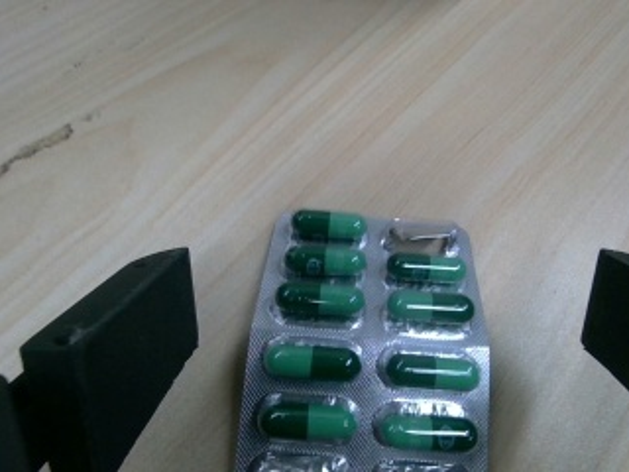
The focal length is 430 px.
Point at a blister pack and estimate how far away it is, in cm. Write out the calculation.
Location: (368, 345)
Endpoints: (251, 339), (489, 345)
Size in pixels = sqrt((489 - 251)^2 + (345 - 339)^2) = 238 px
Actual size ≈ 5.9 cm
Distance = focal length * actual size / size in pixels = 430 * 5.9 / 238 = 10.7 cm
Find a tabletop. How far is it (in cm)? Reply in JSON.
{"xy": [545, 109], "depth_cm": 15.7}
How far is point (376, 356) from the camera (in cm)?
10.3
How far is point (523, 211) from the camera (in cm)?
13.8
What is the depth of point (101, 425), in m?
0.061
